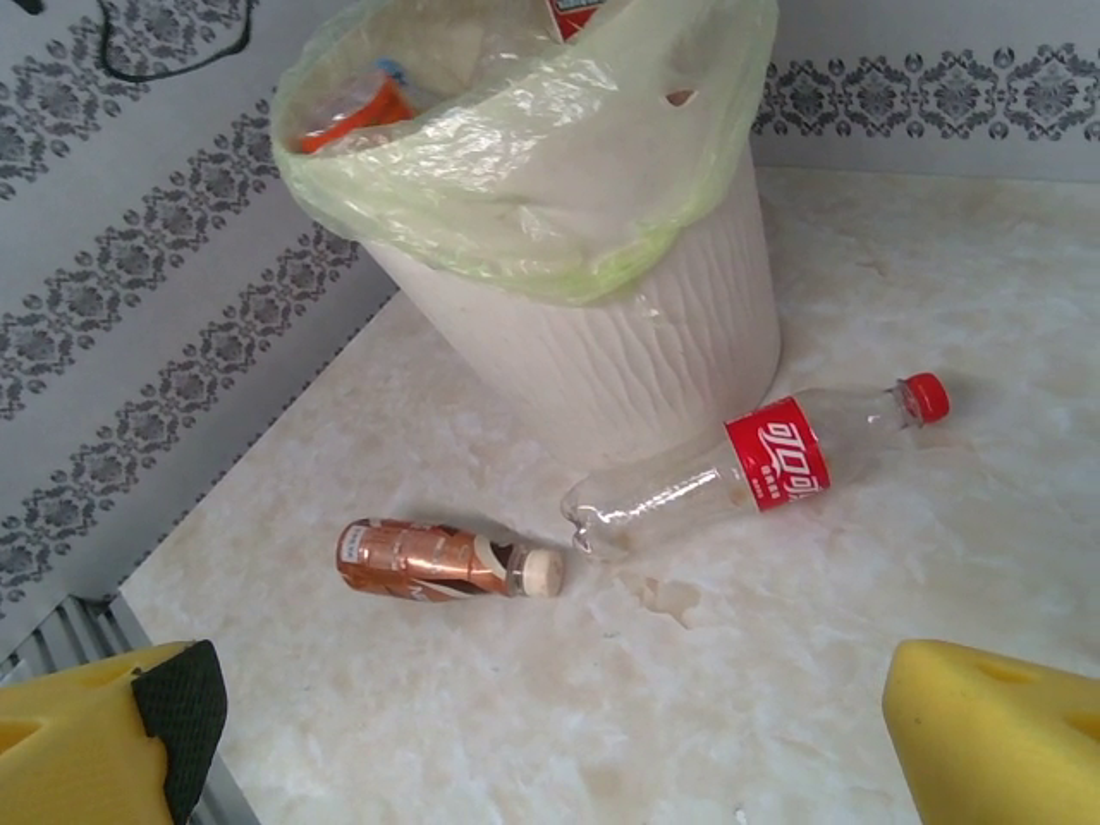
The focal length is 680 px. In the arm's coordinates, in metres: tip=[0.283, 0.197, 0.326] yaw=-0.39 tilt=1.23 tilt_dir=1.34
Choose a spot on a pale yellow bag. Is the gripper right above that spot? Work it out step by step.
Pale yellow bag: pixel (516, 191)
Going straight down, the gripper lands: below the picture
Offset right in the picture ~ -0.035 m
Offset up in the picture ~ 0.229 m
Picture right, in the arm's axes = (cos(yaw), sin(yaw)) = (cos(-0.39), sin(-0.39)) = (0.925, -0.380)
Picture up, in the arm's axes = (-sin(yaw), cos(yaw)) = (0.380, 0.925)
Move = offset right * picture right + offset up * picture up = -0.035 * (0.925, -0.380) + 0.229 * (0.380, 0.925) = (0.055, 0.225) m
New position = tip + move = (0.283, 0.197) + (0.055, 0.225) = (0.338, 0.422) m
Length of the move = sqrt(0.055**2 + 0.225**2) = 0.232 m
Lined up (within 0.02 m)? 0.232 >= 0.02, so no
